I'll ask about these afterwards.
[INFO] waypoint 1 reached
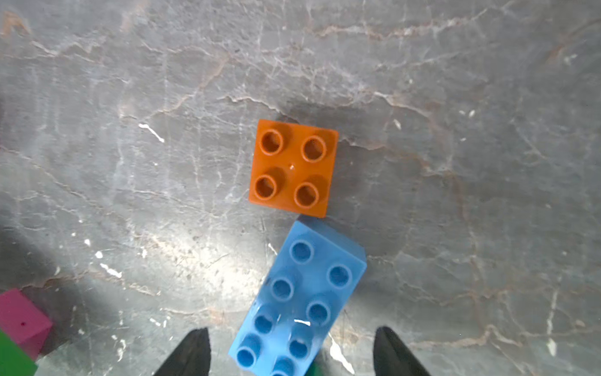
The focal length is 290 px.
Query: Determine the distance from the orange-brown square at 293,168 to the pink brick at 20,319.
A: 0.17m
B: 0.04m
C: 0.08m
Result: A
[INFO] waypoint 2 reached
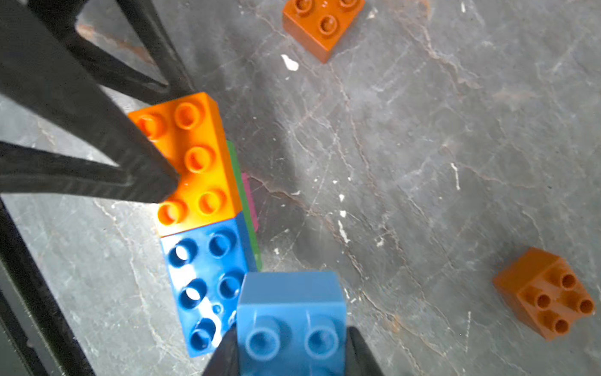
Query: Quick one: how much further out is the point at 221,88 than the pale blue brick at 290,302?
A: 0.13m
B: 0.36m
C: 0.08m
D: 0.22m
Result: C
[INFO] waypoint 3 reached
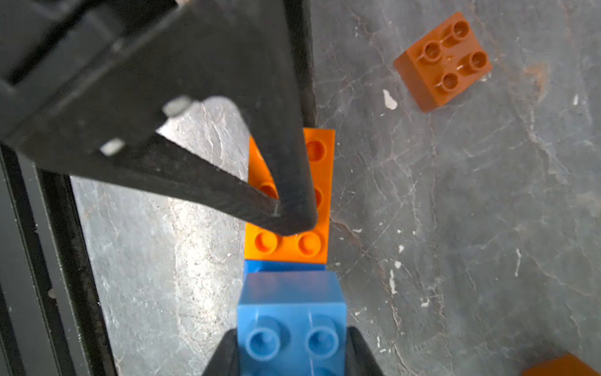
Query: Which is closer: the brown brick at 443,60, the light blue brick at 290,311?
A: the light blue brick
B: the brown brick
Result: A
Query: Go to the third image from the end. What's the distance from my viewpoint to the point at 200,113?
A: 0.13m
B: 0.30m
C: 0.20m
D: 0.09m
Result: A
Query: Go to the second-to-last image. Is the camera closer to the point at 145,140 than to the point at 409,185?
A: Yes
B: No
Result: A
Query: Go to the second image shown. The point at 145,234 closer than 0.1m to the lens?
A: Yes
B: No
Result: B
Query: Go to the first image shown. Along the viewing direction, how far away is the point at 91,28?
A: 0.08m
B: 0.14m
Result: B
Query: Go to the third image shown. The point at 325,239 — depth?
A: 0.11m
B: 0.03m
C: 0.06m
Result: A
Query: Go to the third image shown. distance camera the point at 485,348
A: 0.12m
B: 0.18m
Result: B
